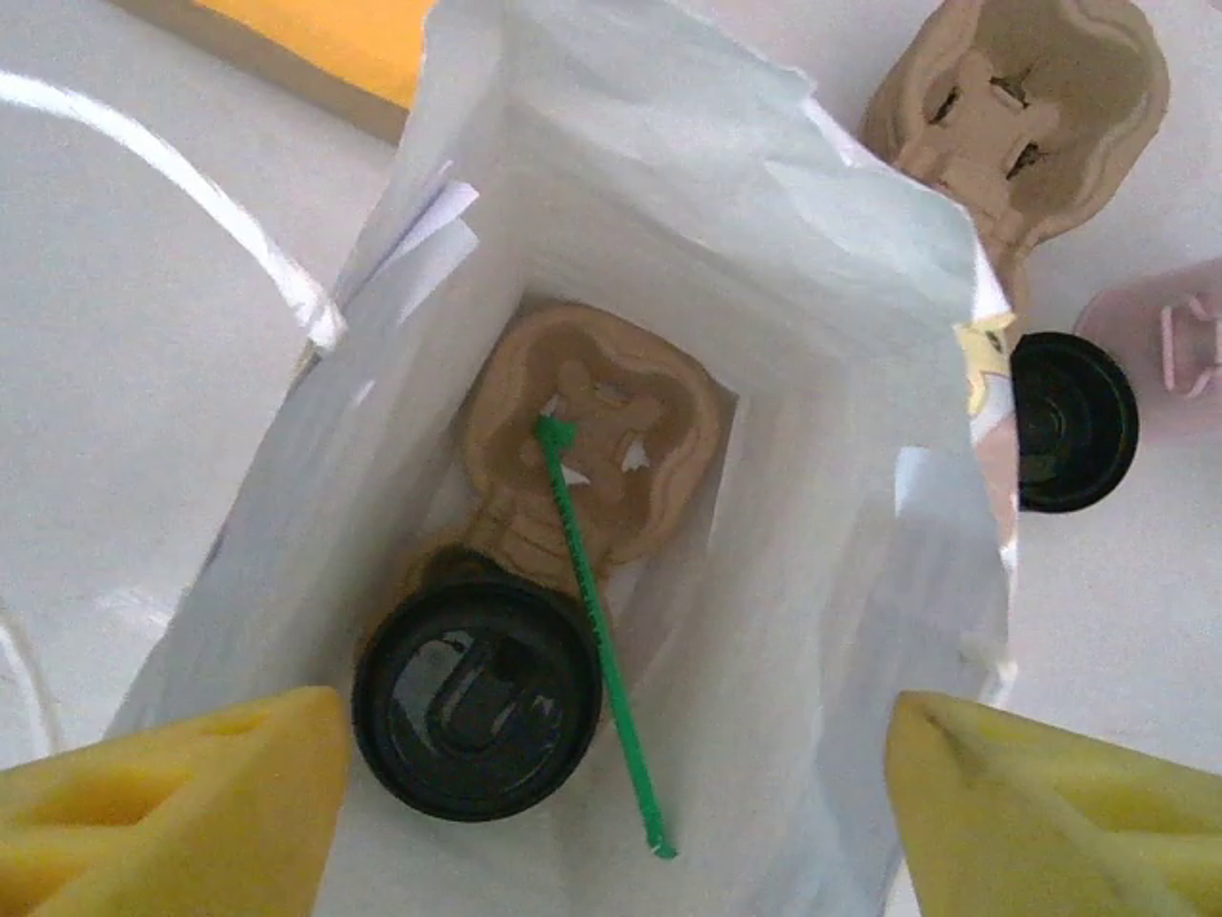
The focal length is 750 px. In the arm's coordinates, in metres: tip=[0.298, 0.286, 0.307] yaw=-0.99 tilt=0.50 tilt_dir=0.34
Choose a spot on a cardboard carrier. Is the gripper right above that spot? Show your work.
Cardboard carrier: at (592, 457)
Spot straight below the gripper: (545, 540)
Gap right in the picture ≈ 0.025 m
Gap up in the picture ≈ 0.038 m
Picture right, in the arm's axes = (cos(yaw), sin(yaw)) = (cos(-0.99), sin(-0.99)) = (0.549, -0.836)
Picture up, in the arm's axes = (-sin(yaw), cos(yaw)) = (0.836, 0.549)
Move = gap right · picture right + gap up · picture up = 0.025 · (0.549, -0.836) + 0.038 · (0.836, 0.549) = (0.045, 0.000) m
Goal = tip + move = (0.298, 0.286) + (0.045, 0.000) = (0.343, 0.286) m
Distance to move = √(0.045² + 0.000²) = 0.045 m
Lined up (within 0.02 m)? 0.045 ≥ 0.02, so no
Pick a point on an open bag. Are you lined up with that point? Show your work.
Open bag: at (631, 191)
Spot straight below the gripper: (545, 540)
Gap right in the picture ≈ 0.014 m
Gap up in the picture ≈ 0.100 m
Picture right, in the arm's axes = (cos(yaw), sin(yaw)) = (cos(-0.99), sin(-0.99)) = (0.549, -0.836)
Picture up, in the arm's axes = (-sin(yaw), cos(yaw)) = (0.836, 0.549)
Move = gap right · picture right + gap up · picture up = 0.014 · (0.549, -0.836) + 0.100 · (0.836, 0.549) = (0.091, 0.043) m
Goal = tip + move = (0.298, 0.286) + (0.091, 0.043) = (0.389, 0.329) m
Distance to move = √(0.091² + 0.043²) = 0.101 m
Lined up (within 0.02 m)? 0.101 ≥ 0.02, so no
